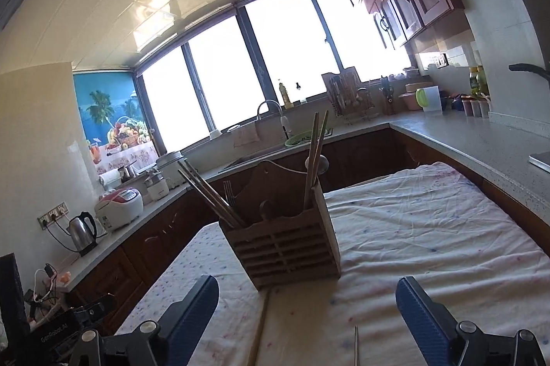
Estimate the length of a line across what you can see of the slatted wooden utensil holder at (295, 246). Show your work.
Physical size ~ 18.7 cm
Edges: (258, 164), (293, 282)
Apparent size = sqrt((293 - 258)**2 + (282 - 164)**2) = 123 px
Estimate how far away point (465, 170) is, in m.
0.485
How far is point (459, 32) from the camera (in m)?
0.814
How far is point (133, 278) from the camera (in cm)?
96.5
